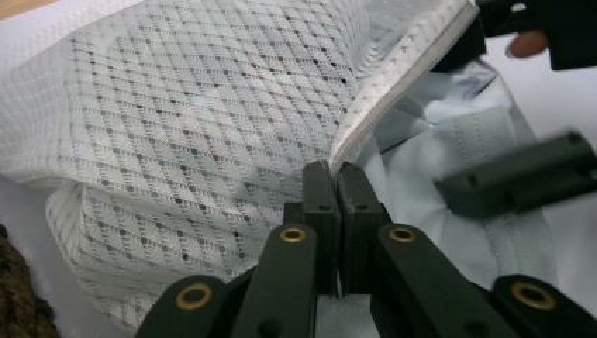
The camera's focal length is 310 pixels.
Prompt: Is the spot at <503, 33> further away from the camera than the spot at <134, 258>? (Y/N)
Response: Y

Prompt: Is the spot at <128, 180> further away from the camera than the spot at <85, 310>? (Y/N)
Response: N

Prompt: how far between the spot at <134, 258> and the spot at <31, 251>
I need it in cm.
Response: approximately 9.8 centimeters

